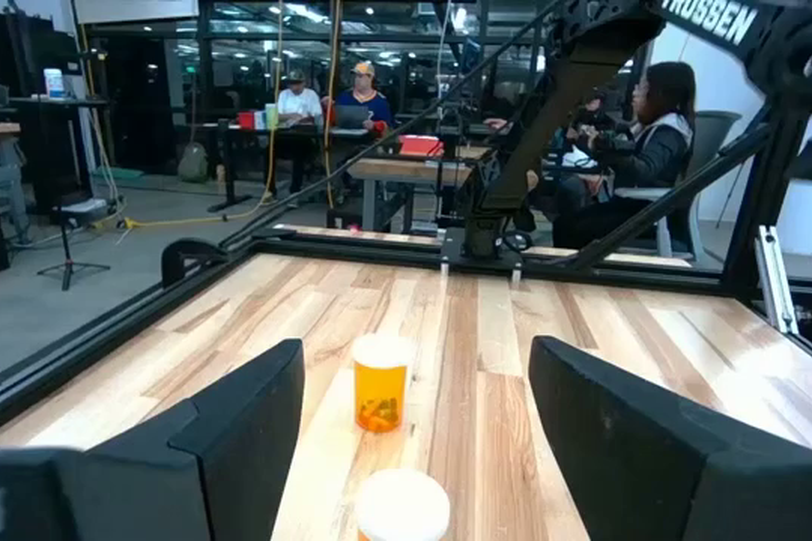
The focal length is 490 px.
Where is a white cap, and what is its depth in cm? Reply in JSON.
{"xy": [402, 505], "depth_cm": 23.0}
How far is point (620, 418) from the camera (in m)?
0.073
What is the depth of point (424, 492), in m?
0.237
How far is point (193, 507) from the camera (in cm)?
5.7
